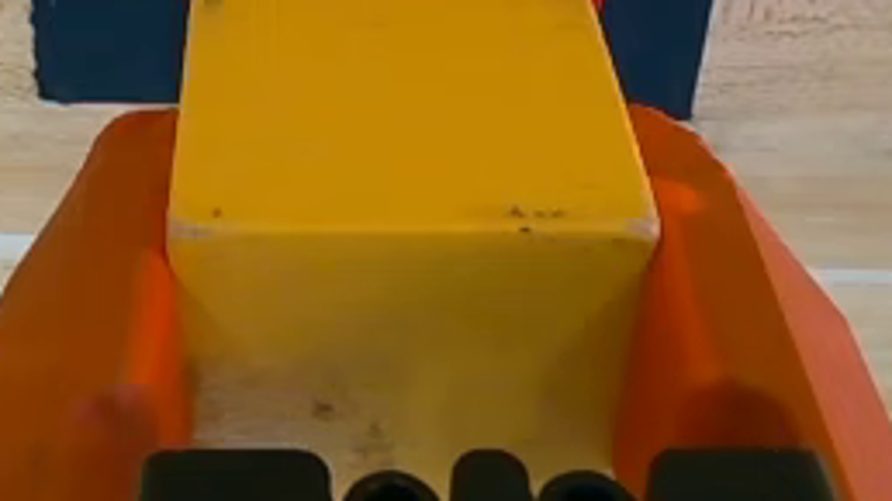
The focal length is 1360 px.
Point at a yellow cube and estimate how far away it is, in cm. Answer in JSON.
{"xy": [409, 215], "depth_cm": 11.8}
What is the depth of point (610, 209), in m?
0.12
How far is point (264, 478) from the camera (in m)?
0.08
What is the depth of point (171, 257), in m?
0.12
